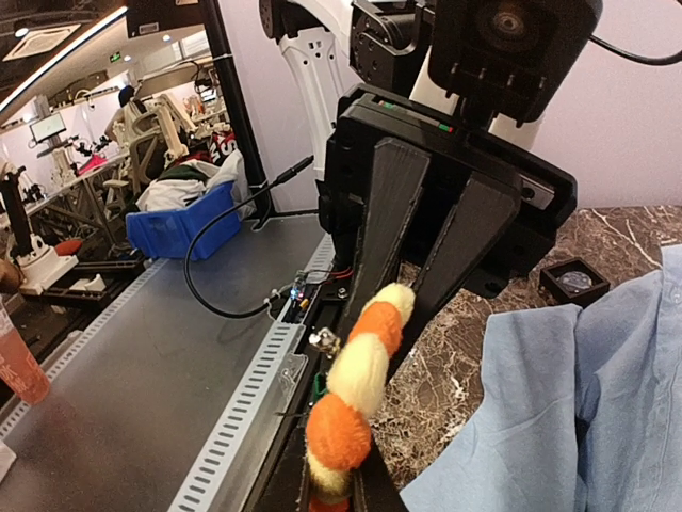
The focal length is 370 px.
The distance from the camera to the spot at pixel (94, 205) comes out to 2.9 meters.
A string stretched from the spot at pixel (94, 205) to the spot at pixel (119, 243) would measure 0.5 meters.
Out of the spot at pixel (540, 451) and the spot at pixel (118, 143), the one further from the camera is the spot at pixel (118, 143).
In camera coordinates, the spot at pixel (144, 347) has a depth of 0.5 meters.
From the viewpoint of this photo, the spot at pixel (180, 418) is 0.4 meters away.
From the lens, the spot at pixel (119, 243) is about 2.9 meters away.
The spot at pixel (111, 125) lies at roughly 2.8 meters from the camera.
